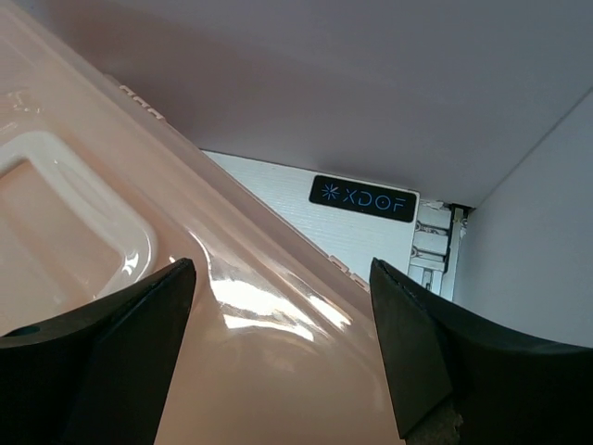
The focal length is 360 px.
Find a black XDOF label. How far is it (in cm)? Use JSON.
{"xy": [363, 197], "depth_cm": 38.4}
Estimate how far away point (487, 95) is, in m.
0.236
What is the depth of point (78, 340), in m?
0.070
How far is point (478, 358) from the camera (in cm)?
6.2
